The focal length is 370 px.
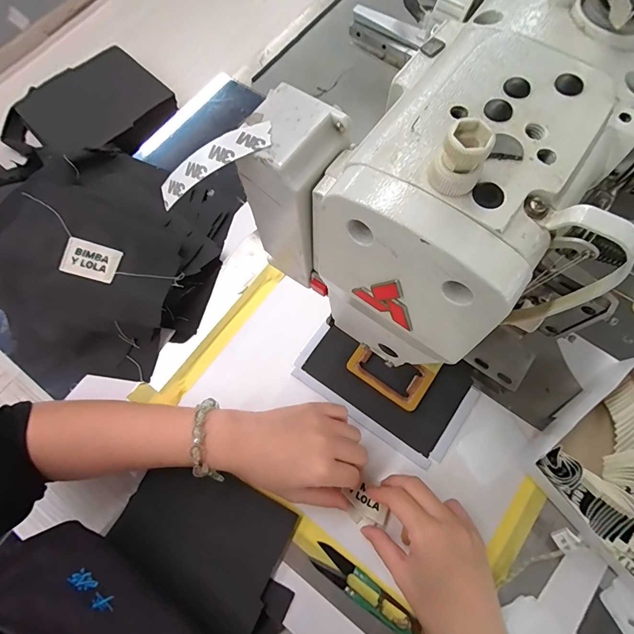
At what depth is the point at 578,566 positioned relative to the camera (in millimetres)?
328

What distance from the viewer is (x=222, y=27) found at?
2.020ft

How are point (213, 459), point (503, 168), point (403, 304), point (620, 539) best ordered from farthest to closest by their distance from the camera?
1. point (620, 539)
2. point (213, 459)
3. point (403, 304)
4. point (503, 168)

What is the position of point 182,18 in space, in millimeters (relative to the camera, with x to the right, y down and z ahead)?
(-226, -499, 624)

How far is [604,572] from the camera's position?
327 millimetres

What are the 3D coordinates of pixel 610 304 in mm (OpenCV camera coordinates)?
(228, -9, 293)

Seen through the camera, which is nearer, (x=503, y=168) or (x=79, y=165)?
(x=503, y=168)

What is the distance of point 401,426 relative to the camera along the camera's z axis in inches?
14.51

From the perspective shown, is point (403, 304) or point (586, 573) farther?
point (586, 573)

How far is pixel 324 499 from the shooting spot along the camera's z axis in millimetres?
317

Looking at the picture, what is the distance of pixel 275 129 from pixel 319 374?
0.258 metres

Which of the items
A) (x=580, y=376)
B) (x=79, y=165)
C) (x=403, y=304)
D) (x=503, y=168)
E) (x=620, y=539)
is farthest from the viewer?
(x=79, y=165)

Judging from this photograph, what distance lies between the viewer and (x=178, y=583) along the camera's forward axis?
0.353 metres

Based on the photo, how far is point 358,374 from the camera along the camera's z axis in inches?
15.02

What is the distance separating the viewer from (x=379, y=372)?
0.389 metres

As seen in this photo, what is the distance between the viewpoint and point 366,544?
1.109 ft

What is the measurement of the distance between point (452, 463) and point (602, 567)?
148 mm

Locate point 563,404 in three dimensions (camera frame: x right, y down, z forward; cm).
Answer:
(24.7, 8.8, 37.5)

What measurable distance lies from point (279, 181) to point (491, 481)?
1.094ft

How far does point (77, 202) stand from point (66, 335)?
0.454ft

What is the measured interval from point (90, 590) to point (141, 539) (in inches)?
4.31

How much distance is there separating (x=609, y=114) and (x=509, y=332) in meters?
0.255

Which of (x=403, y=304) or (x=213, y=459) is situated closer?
(x=403, y=304)
